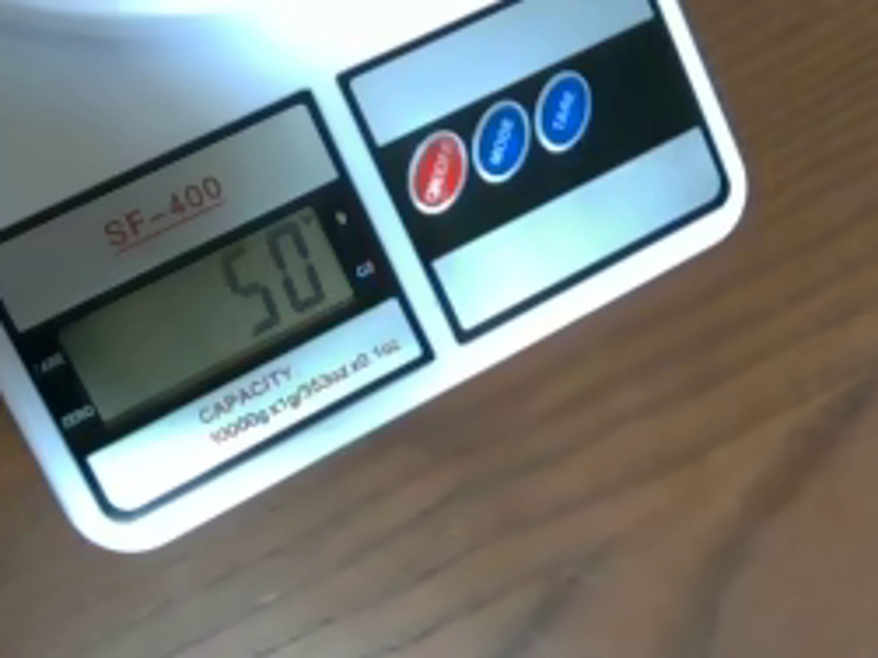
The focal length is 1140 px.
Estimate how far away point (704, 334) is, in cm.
24.6
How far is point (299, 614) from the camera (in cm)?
22.3
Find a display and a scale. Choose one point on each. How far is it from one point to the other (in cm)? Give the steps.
Display: at (190, 327), depth ≈ 20.4 cm
Scale: at (299, 141), depth ≈ 20.7 cm
Offset in the image plane ≈ 3.9 cm
Depth offset = 20.7 - 20.4 = 0.3 cm
Total distance = √(offset in the image plane² + depth offset²) = √(3.9² + 0.3²) = 3.9 cm
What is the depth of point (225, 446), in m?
0.206
